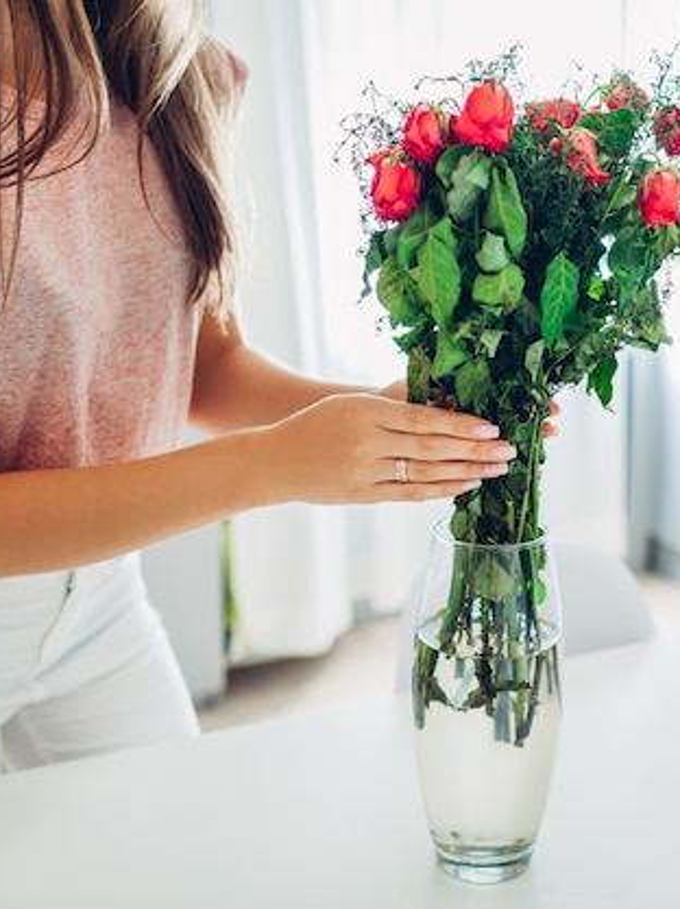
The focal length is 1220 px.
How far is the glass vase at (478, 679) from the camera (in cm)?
82.2
